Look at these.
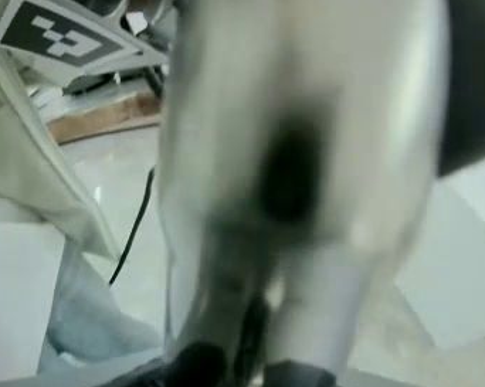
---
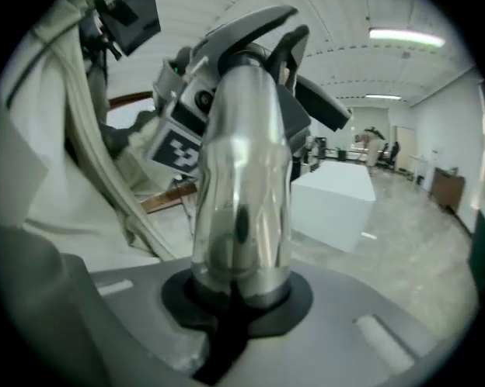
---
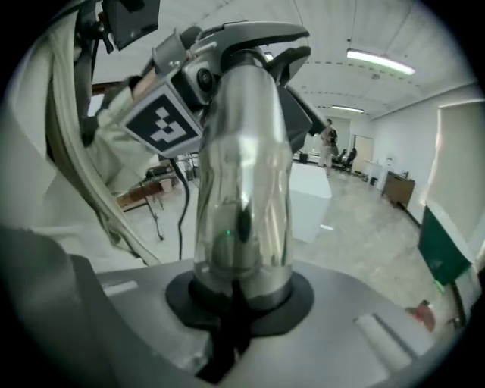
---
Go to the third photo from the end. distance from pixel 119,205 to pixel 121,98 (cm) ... 151
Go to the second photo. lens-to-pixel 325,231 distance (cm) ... 93
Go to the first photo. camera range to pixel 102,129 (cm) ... 216
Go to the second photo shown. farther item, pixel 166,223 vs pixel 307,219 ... pixel 166,223
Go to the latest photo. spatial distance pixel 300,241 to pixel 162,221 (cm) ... 179
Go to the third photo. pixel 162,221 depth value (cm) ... 140
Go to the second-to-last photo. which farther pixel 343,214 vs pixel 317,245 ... pixel 317,245
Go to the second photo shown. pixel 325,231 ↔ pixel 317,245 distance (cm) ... 16
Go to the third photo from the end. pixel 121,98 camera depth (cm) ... 211
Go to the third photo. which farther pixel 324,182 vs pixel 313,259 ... pixel 324,182
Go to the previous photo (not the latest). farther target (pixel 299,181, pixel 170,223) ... pixel 170,223
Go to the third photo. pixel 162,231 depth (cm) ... 124
